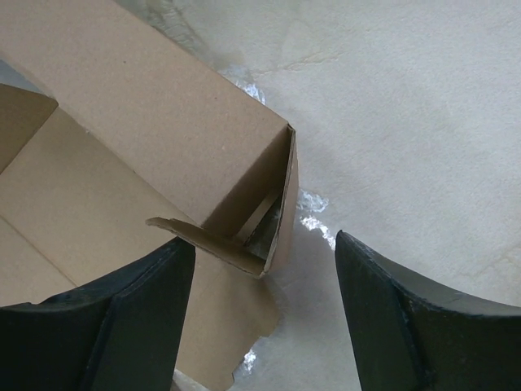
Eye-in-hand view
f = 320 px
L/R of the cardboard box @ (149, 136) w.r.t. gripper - Left
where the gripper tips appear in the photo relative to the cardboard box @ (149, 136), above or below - Below
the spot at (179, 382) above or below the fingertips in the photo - Below
